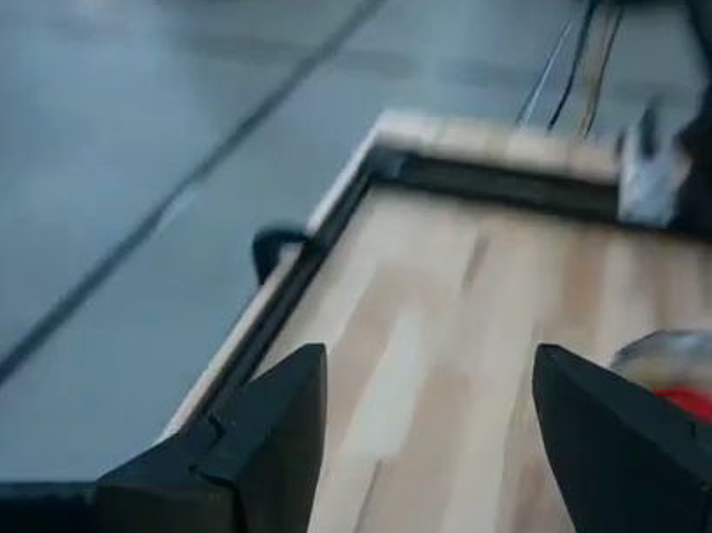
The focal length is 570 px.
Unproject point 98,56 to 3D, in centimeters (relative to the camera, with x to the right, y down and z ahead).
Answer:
(-145.3, -118.9, 326.1)

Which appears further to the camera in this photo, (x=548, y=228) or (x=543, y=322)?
(x=548, y=228)

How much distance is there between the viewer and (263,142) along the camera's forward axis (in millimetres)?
2494

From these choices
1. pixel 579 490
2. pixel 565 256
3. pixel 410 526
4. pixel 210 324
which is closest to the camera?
pixel 579 490

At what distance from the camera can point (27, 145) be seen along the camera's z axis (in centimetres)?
259.5

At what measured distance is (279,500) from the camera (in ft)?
0.242

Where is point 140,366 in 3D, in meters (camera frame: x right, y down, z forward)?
(-0.603, 0.281, 1.616)

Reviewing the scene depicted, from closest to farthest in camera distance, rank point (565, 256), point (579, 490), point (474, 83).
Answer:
point (579, 490) → point (565, 256) → point (474, 83)

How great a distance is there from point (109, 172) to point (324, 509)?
2294 mm

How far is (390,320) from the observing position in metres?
0.518

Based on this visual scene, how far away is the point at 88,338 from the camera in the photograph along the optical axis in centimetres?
171.2

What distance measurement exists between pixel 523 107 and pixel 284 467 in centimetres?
275.1

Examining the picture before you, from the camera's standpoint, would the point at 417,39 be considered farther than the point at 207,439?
Yes

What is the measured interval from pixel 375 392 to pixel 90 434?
4.126ft

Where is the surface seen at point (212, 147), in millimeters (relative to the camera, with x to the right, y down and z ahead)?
(-617, -514, 2479)

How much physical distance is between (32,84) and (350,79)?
168.4 cm

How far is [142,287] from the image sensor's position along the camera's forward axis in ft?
6.091

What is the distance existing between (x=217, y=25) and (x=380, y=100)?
4.704 ft

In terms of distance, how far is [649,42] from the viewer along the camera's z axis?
120.05 inches

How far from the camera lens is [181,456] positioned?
0.209ft

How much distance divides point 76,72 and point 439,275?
3.202m

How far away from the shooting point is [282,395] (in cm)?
8.1

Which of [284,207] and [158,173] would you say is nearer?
[284,207]
